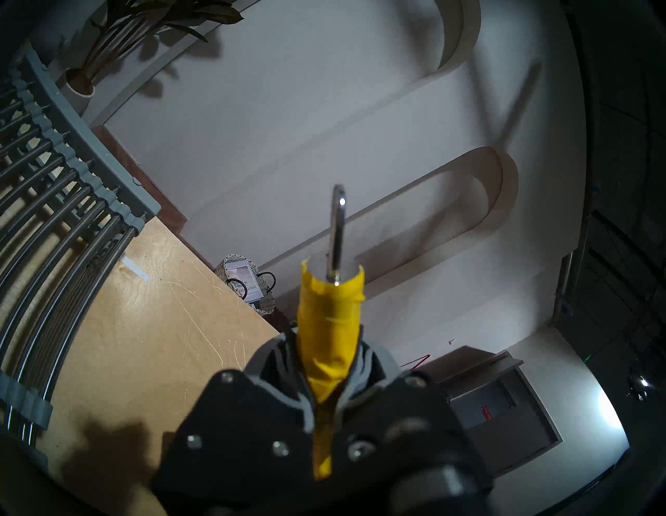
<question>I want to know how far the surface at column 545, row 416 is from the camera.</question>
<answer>Close to 2.691 m.</answer>
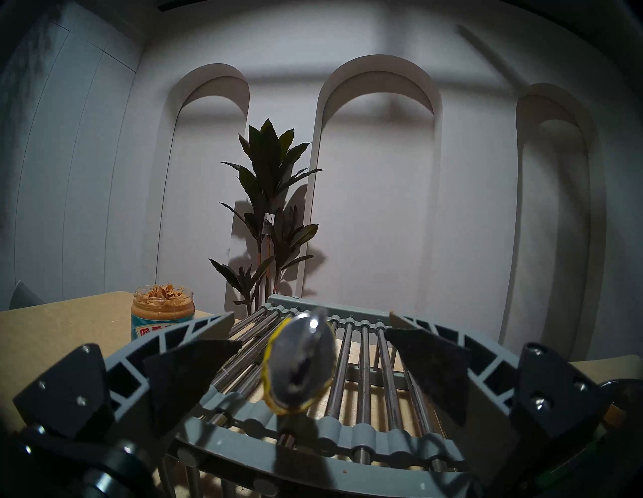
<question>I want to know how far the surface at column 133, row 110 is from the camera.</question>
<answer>Close to 1.793 m.</answer>
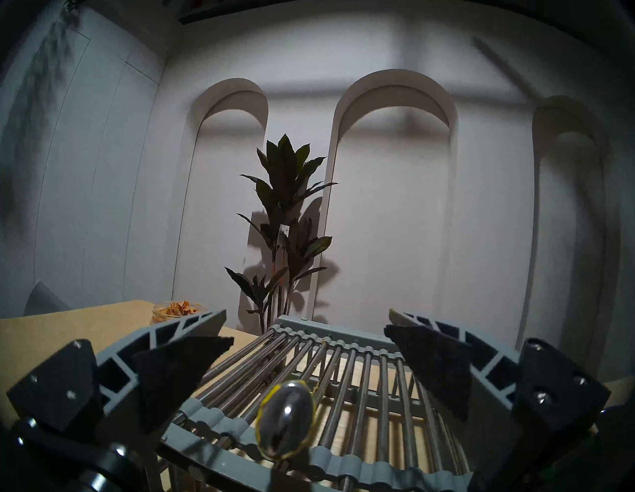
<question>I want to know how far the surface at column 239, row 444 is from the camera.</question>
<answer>Close to 0.118 m.</answer>
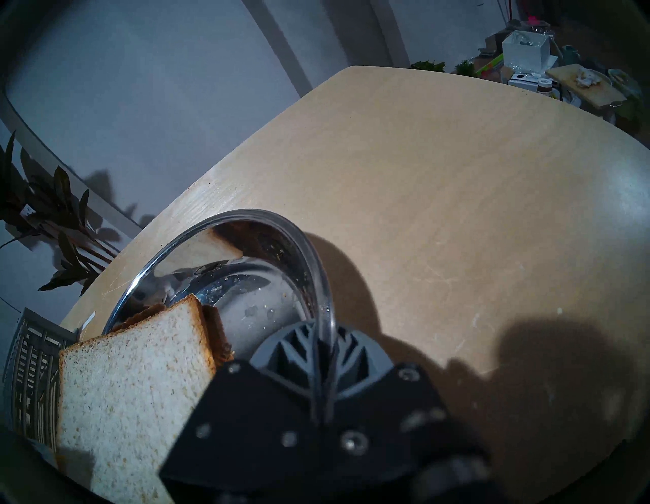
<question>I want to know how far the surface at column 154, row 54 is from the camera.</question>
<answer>Close to 0.927 m.</answer>
